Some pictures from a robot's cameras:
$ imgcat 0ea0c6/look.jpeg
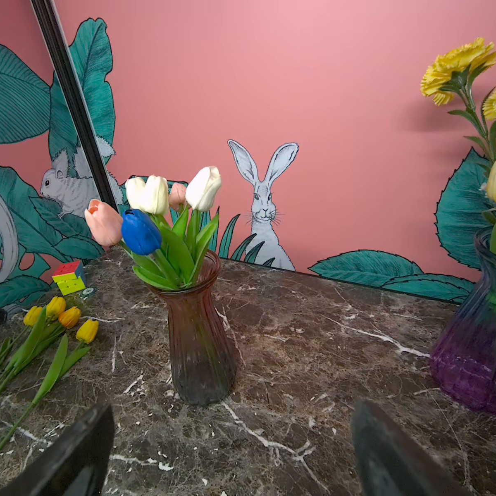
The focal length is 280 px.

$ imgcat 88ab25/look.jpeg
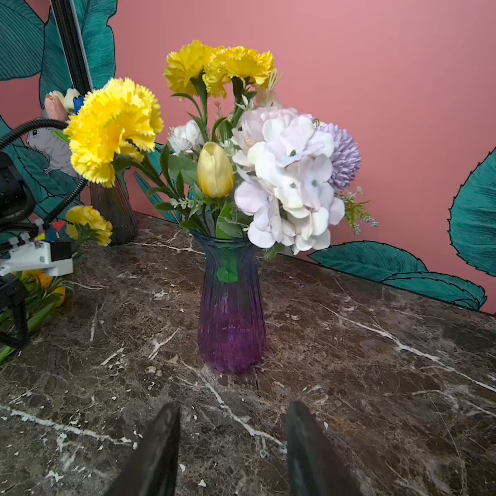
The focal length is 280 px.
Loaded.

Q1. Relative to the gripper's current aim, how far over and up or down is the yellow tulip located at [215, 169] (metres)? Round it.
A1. Approximately 0.01 m left and 0.04 m up.

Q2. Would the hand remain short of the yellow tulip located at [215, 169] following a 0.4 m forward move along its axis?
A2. no

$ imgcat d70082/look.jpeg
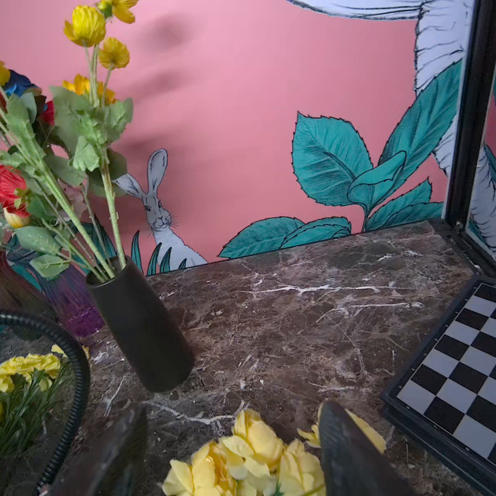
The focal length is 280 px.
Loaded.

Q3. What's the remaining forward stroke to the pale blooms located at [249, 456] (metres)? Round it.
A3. The pale blooms located at [249, 456] are 0.09 m ahead.

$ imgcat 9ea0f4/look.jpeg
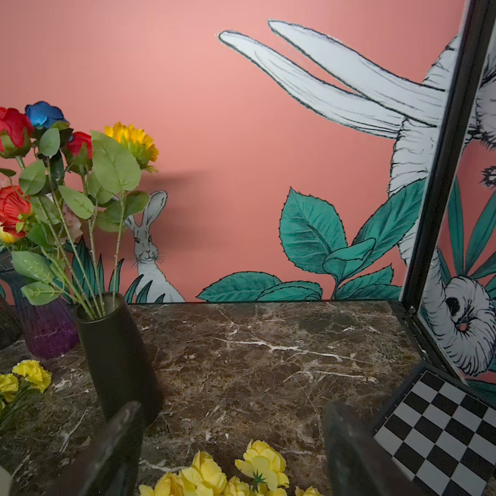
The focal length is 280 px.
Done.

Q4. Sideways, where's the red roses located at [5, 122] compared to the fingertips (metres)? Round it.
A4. Close to 0.30 m left.

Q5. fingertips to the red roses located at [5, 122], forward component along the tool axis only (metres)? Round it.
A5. 0.33 m or so.

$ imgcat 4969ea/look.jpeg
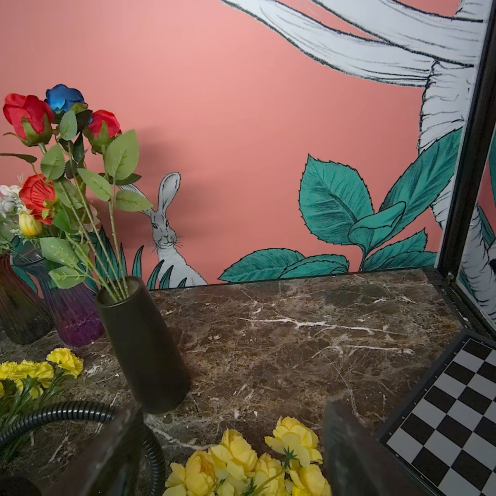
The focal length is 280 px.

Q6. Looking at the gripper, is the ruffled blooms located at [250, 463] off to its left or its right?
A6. From what I can see, right.

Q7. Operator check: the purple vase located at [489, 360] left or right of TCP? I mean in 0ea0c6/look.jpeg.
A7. From what I can see, right.

